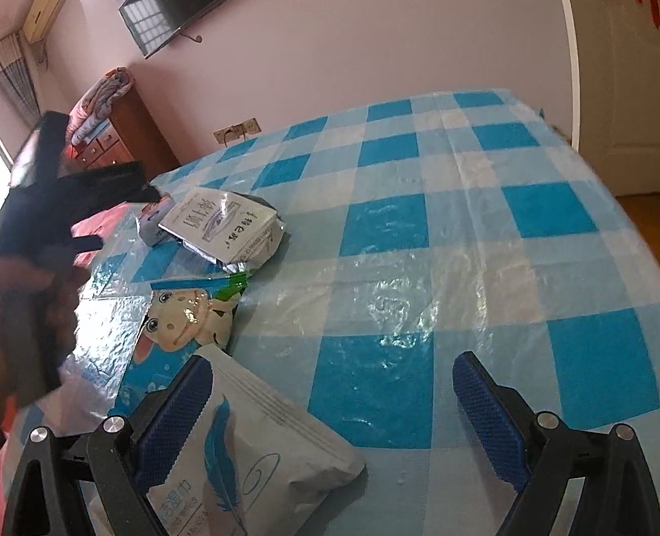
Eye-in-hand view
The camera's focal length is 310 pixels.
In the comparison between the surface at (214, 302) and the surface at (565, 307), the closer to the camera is the surface at (565, 307).
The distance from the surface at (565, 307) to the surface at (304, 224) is 7.3 in.
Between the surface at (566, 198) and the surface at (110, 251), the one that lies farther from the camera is the surface at (110, 251).
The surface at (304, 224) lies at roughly 9.2 in from the camera.
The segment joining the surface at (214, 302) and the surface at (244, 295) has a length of 1.2 in.
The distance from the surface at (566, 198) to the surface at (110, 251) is 20.2 in.
